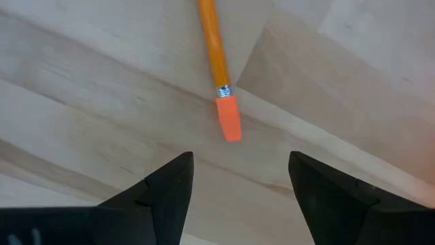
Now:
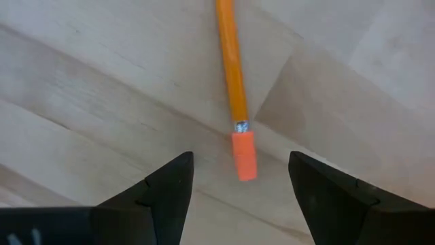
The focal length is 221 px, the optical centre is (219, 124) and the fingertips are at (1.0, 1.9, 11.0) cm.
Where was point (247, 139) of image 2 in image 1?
[230, 103]
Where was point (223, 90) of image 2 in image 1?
[205, 58]
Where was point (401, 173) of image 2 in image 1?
[376, 131]
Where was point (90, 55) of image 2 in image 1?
[78, 32]
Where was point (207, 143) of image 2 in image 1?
[192, 109]
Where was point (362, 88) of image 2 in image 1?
[335, 51]
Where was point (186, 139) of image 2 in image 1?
[174, 107]
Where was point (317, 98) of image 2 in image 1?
[293, 63]
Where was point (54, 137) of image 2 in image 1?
[53, 113]
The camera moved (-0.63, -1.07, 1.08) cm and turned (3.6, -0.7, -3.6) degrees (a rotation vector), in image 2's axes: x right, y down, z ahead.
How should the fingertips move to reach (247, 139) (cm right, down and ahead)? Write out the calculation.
In image 1: (230, 103)
Lens distortion: small
With the camera's turn undone = (230, 103) rotated by (-3.6, 0.7, 3.6) degrees = (234, 118)
Parallax in y = 118 - 139 = -21 px
Pixels from centre = 118 - 124 = -6 px
Depth = (focal length × move down - pixels from centre × move ahead) / parallax = (221 × (-1.07) - (-6) × 1.08) / (-21) = (-236.47 - (-6.48)) / (-21) = -229.99 / (-21) = 11.0 cm
Right of the camera = (x - centre x) × depth / focal length = (247 - 219) × 11.0 / 221 = 1.4 cm
Down from the camera = (y - centre y) × depth / focal length = (139 - 124) × 11.0 / 221 = 0.7 cm
Offset = (right, down, depth) - fingertips = (1.4, 0.7, 11.0) - (1.0, 1.9, 11.0) = (0.4, -1.2, 0.0) cm
If I closed now, would that point be between the fingertips? maybe
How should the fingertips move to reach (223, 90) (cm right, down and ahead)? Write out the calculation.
In image 1: (205, 58)
Lens distortion: small
With the camera's turn undone = (205, 58) rotated by (-3.6, 0.7, 3.6) degrees = (212, 72)
Parallax in y = 72 - 90 = -18 px
Pixels from centre = 72 - 124 = -52 px
Depth = (focal length × move down - pixels from centre × move ahead) / parallax = (221 × (-1.07) - (-52) × 1.08) / (-18) = (-236.47 - (-56.16)) / (-18) = -180.31 / (-18) = 10.0 cm
Right of the camera = (x - centre x) × depth / focal length = (223 - 219) × 10.0 / 221 = 0.2 cm
Down from the camera = (y - centre y) × depth / focal length = (90 - 124) × 10.0 / 221 = -1.5 cm
Offset = (right, down, depth) - fingertips = (0.2, -1.5, 10.0) - (1.0, 1.9, 11.0) = (-0.8, -3.4, -1.0) cm
If I closed now, would that point be between the fingertips? no
